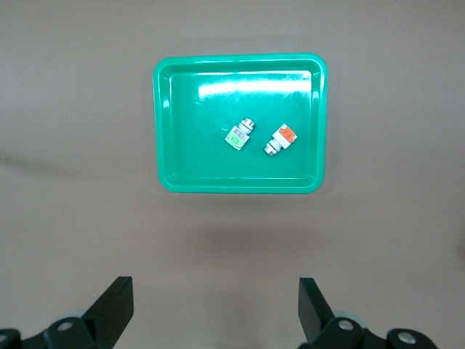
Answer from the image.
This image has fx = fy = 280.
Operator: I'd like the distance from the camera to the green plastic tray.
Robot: 569 millimetres
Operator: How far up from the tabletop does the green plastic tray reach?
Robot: 29 millimetres
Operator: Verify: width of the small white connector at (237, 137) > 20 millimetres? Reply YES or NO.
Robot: YES
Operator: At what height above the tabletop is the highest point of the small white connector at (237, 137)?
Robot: 29 millimetres
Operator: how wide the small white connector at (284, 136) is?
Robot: 36 millimetres
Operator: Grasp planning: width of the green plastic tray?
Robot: 329 millimetres
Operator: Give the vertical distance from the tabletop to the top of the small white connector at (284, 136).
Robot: 33 millimetres
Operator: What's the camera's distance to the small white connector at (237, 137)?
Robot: 546 millimetres
